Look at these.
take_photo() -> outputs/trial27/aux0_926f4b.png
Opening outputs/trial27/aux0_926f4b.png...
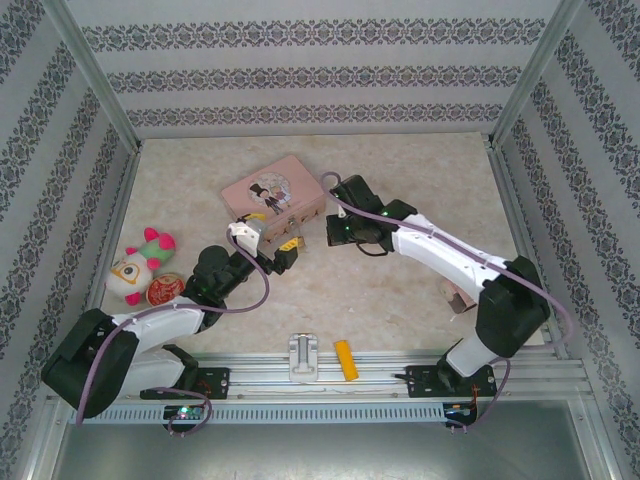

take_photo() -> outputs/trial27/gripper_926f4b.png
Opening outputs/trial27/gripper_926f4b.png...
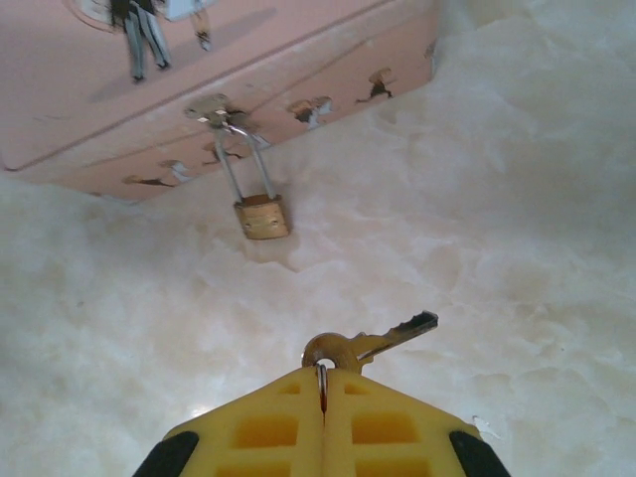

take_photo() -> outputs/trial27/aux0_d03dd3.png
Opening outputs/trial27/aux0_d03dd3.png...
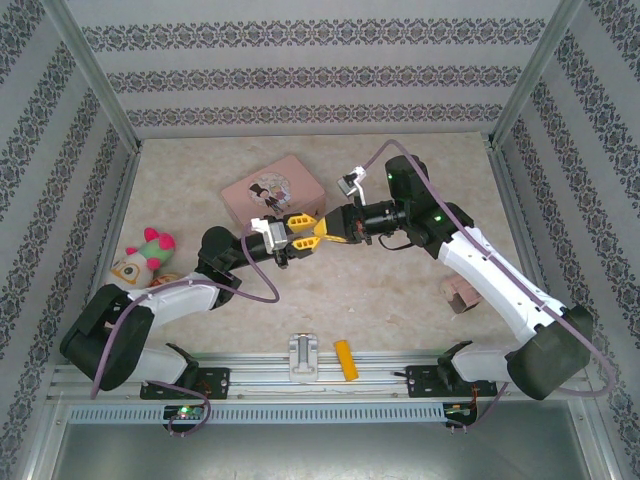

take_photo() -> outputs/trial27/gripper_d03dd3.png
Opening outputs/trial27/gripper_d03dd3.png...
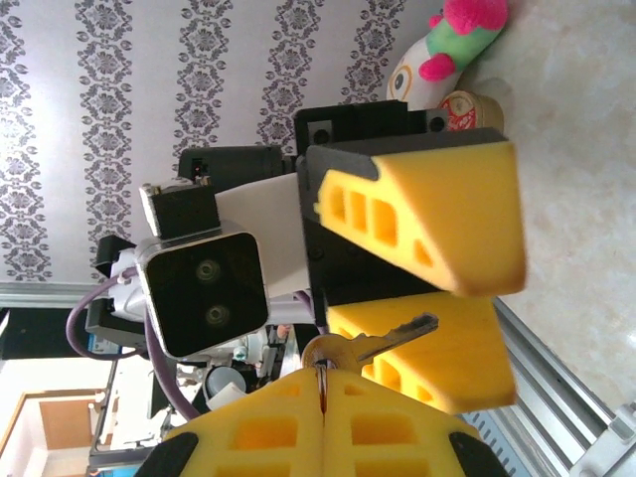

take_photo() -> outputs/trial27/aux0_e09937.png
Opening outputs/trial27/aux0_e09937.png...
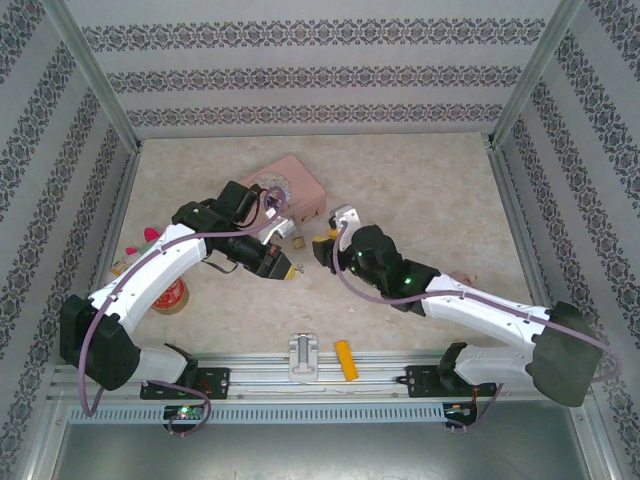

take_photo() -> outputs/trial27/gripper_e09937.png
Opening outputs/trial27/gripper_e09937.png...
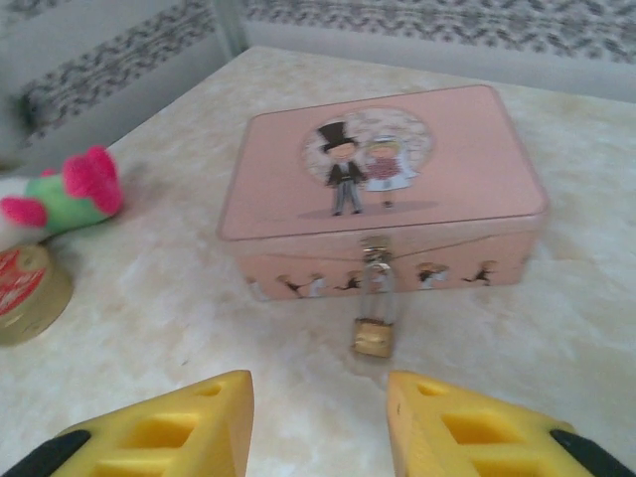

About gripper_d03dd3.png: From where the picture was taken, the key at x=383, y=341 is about eleven centimetres away.
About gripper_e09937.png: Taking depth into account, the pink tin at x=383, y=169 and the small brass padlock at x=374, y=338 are thirteen centimetres apart.
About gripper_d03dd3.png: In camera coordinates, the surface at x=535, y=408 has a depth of thirty-nine centimetres.
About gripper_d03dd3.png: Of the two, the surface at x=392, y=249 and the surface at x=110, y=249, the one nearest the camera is the surface at x=392, y=249.
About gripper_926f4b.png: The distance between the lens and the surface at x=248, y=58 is eighteen centimetres.
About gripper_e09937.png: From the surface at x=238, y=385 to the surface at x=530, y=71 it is fifty-seven centimetres.
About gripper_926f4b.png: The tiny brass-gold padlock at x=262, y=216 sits twenty-four centimetres from the camera.
